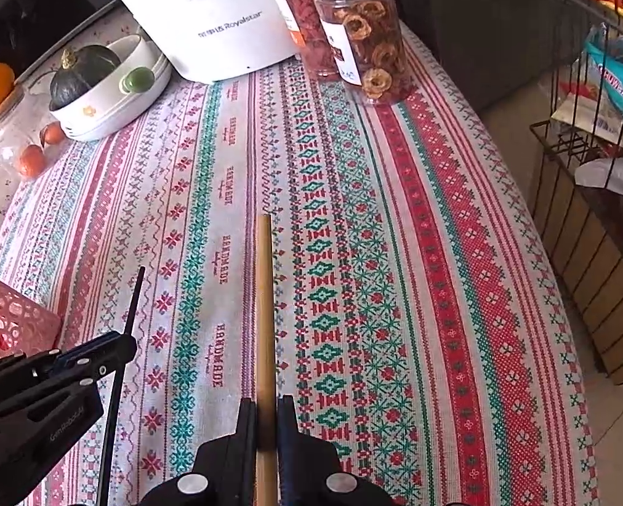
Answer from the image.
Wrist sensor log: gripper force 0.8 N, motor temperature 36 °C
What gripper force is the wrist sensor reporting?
The gripper force is 0.8 N.
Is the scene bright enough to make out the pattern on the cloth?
Yes, it's well lit
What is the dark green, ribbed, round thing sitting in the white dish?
Pumpkin
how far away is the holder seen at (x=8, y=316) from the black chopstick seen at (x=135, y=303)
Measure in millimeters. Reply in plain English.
About 113 millimetres apart.
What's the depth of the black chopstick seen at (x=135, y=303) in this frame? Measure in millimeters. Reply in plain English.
The black chopstick seen at (x=135, y=303) sits about 260 millimetres away.
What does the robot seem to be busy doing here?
Handling thin sticks
